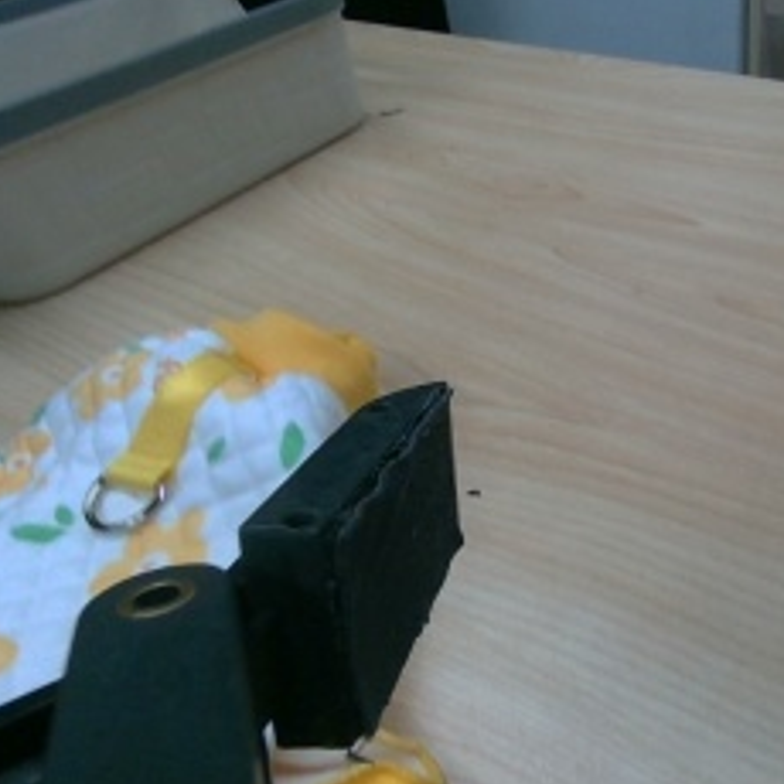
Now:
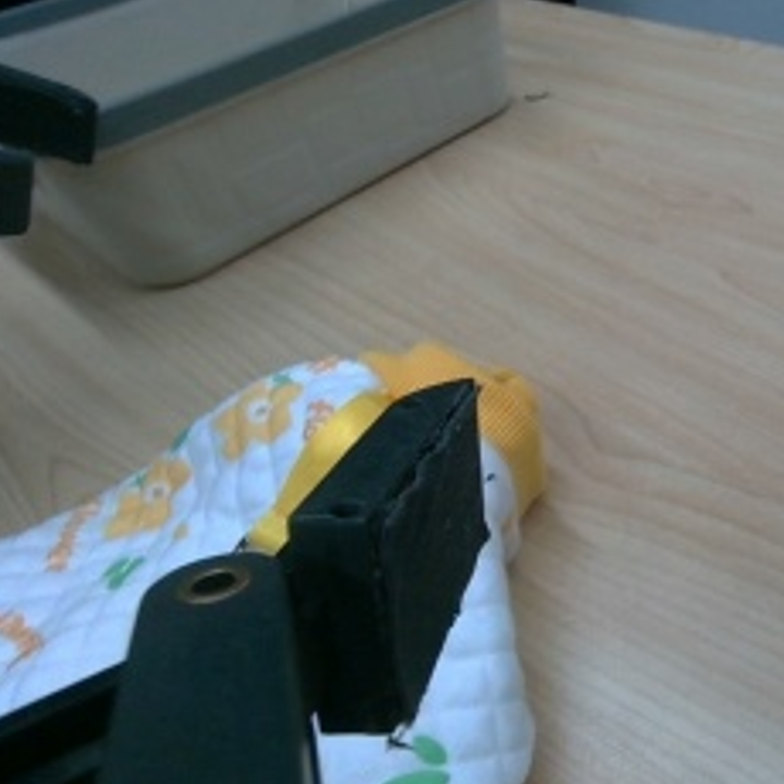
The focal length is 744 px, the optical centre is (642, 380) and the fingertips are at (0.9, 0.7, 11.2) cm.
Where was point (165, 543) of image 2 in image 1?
[26, 496]
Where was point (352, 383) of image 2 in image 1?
[199, 344]
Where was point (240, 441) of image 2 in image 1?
[95, 403]
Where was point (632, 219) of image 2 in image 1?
[476, 212]
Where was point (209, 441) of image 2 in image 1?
[67, 408]
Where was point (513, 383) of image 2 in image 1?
[353, 343]
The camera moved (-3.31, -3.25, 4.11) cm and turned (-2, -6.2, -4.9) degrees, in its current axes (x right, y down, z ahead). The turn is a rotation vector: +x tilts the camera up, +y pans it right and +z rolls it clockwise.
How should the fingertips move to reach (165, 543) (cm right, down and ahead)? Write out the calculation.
In image 1: (26, 496)
Lens distortion: small
With the camera's turn undone = (26, 496) rotated by (2, 6.2, 4.9) degrees = (147, 416)
Disparity in y = 416 − 543 = -127 px
Pixels from centre = 416 − 380 = 36 px
Depth = (focal length × move down − pixels from centre × move ahead) / disparity = (744 × (-3.25) − 36 × 4.11) / (-127) = (-2418 − 147.96) / (-127) = -2565.96 / (-127) = 20.2 cm
Right of the camera ≈ -13.1 cm
Down from the camera ≈ 4.5 cm
From the fingertips = (right, down, depth) − fingertips = (-13.1, 4.5, 20.2) − (0.9, 0.7, 11.2) = (-14.0, 3.8, 9.0) cm
If I closed now, would that point be between the fingertips? no
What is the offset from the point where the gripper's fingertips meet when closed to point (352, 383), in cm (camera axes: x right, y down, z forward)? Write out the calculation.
In image 1: (199, 344)
Lens distortion: small
With the camera's turn undone = (199, 344) rotated by (2, 6.2, 4.9) degrees = (306, 288)
Disparity in y = 288 − 383 = -95 px
Pixels from centre = 288 − 380 = -92 px
Depth = (focal length × move down − pixels from centre × move ahead) / disparity = (744 × (-3.25) − (-92) × 4.11) / (-95) = (-2418 − (-378.12)) / (-95) = -2039.88 / (-95) = 21.5 cm
Right of the camera = (x − centre x) × depth / focal length = (352 − 642) × 21.5 / 744 = -8.4 cm
Down from the camera = (y − centre y) × depth / focal length = (383 − 380) × 21.5 / 744 = 0.1 cm
From the fingertips = (right, down, depth) − fingertips = (-8.4, 0.1, 21.5) − (0.9, 0.7, 11.2) = (-9.3, -0.6, 10.3) cm
If I closed now, would that point be between the fingertips? no
